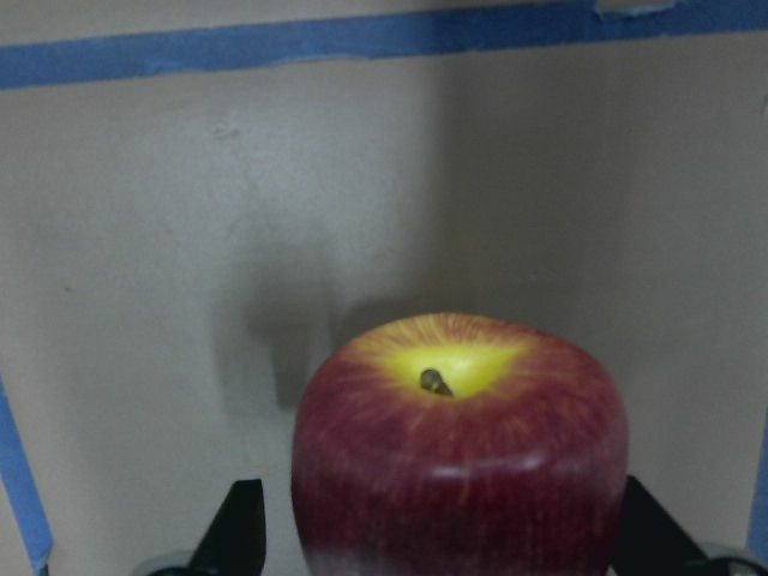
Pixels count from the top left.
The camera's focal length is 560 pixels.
* **lens-to-maroon apple distance:** 105 mm
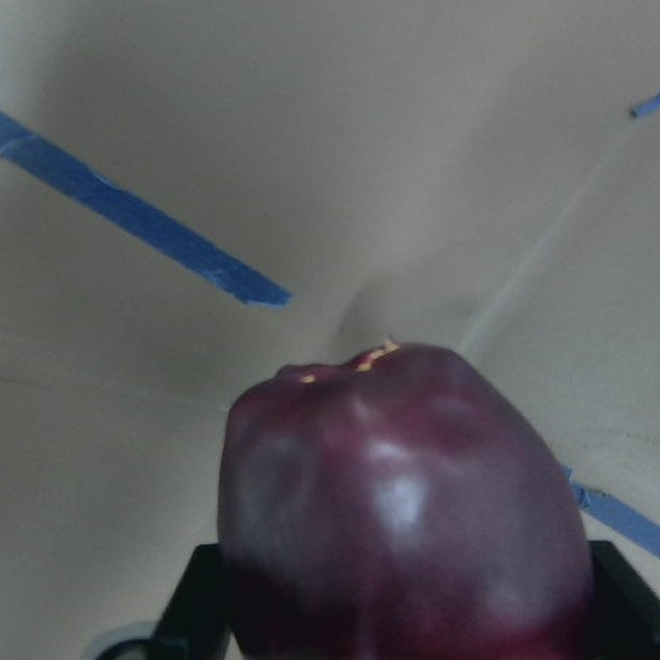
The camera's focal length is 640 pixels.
* **lens-to-maroon apple distance:** 142 mm
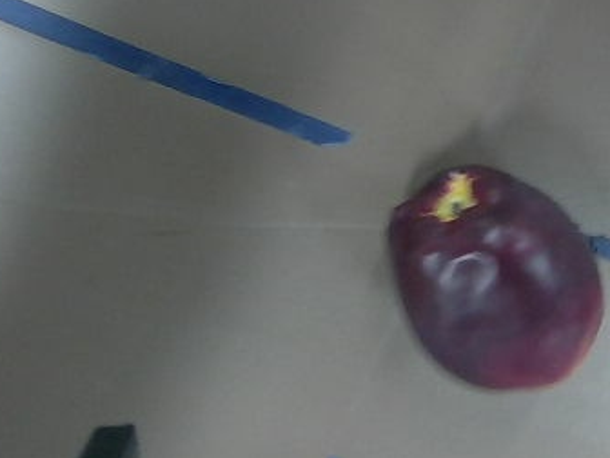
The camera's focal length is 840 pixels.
* **lens-to-maroon apple distance:** 320 mm
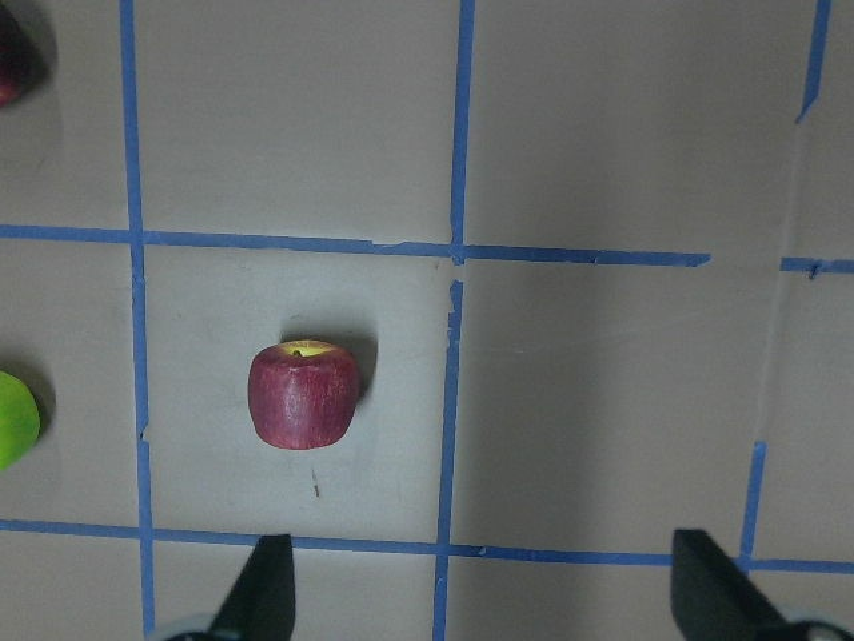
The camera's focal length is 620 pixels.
* **lens-to-green apple at 19,413 distance:** 455 mm
